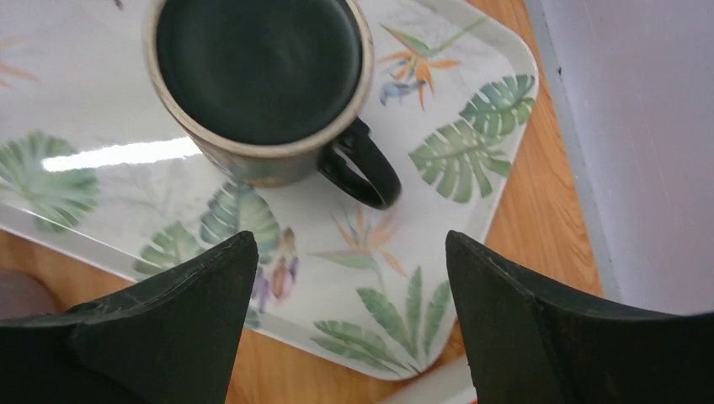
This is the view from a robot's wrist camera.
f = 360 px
Determine whether the mug is within 110 millimetres of the end-effector fingertips. Answer: Yep
What is the projected distance from the fingertips to the leaf-print tray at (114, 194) along the approach direction? Reply in plain English. Answer: Along where the gripper points, the separation between its tips and the leaf-print tray is 78 millimetres.
Is the leaf-print tray positioned to the left or right of the gripper in this frame? Reply in plain English. Answer: Aligning the TCP with the leaf-print tray requires a shift to the left.
